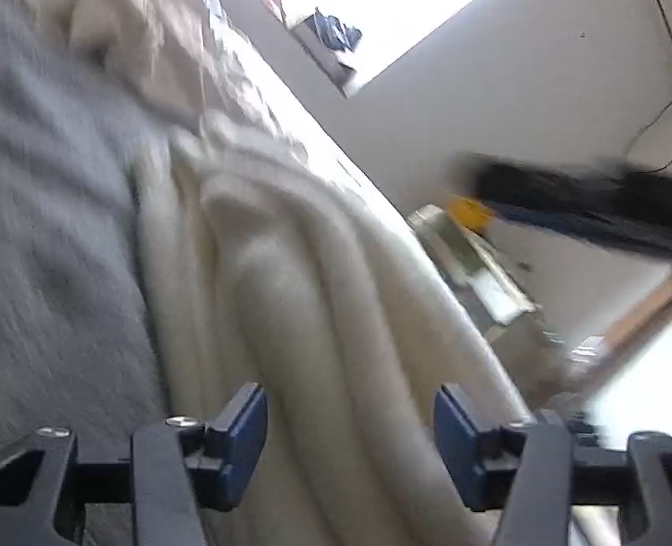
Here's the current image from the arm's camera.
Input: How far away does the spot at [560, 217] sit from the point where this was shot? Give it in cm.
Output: about 18.6 cm
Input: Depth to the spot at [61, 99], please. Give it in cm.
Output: about 28.9 cm
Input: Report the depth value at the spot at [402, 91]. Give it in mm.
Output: about 2407 mm
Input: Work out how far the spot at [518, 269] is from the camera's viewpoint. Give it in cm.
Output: about 271.8 cm
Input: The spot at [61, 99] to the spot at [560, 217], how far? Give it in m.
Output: about 0.261 m
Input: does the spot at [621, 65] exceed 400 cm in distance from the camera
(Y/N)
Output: N
